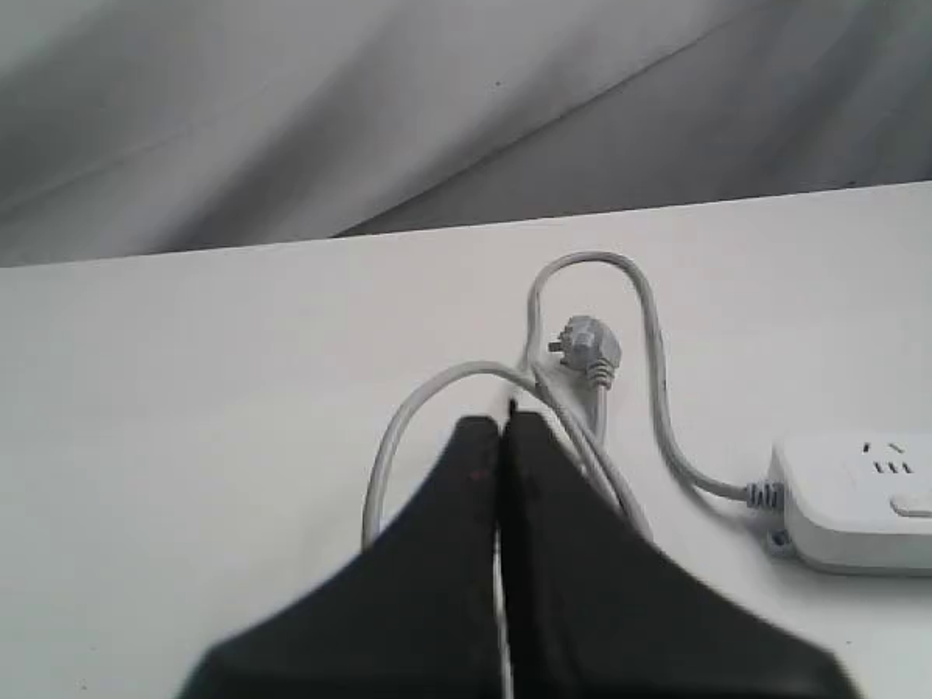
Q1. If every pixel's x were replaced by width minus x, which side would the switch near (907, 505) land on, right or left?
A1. left

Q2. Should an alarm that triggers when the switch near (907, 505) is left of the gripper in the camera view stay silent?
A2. yes

